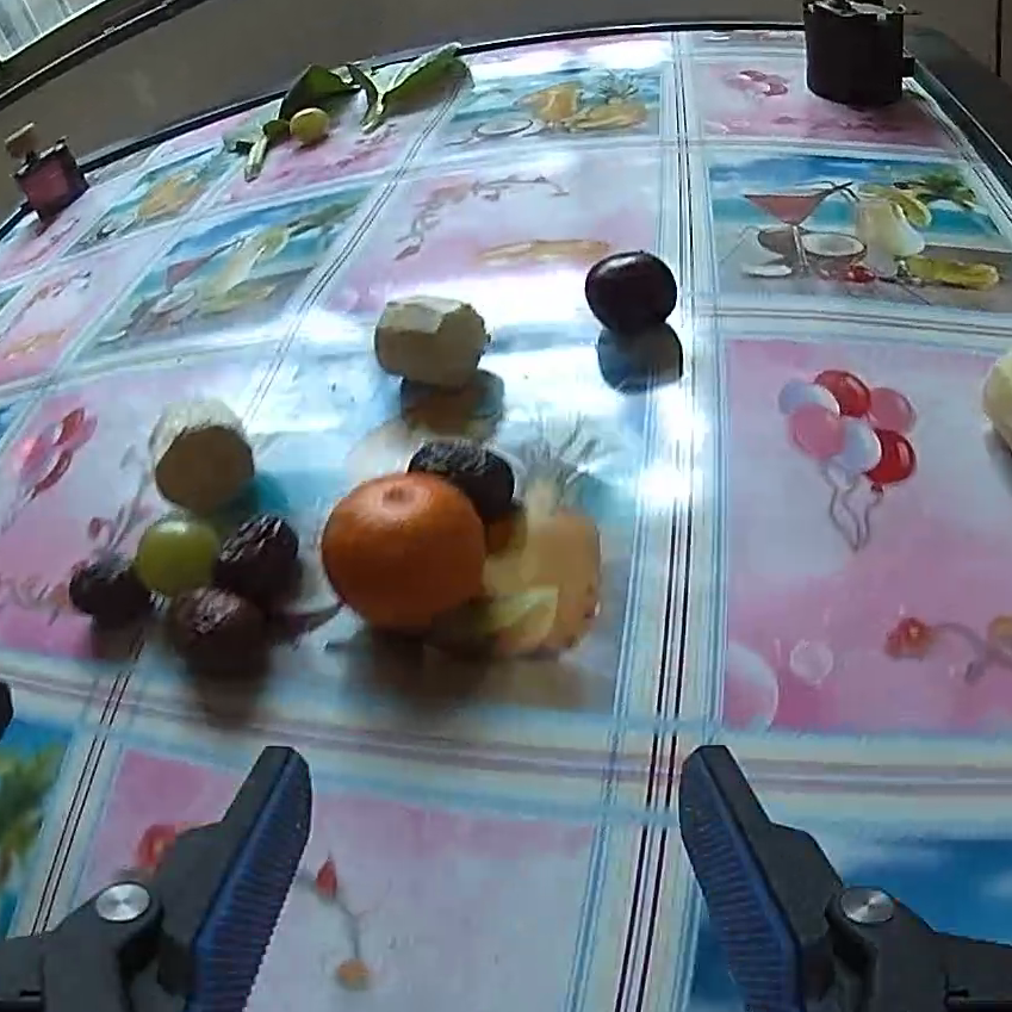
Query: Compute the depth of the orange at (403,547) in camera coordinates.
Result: ~15.6 centimeters
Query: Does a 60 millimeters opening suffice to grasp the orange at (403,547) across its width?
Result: yes
